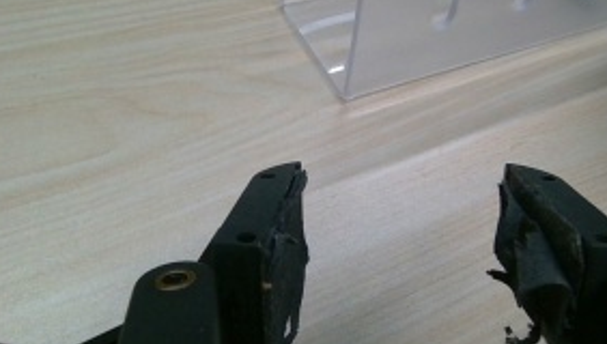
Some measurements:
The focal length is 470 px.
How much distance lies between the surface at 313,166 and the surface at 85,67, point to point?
10.0 centimeters
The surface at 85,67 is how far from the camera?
19.6 centimeters
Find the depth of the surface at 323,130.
18.2 centimeters
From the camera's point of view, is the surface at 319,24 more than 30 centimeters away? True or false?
false
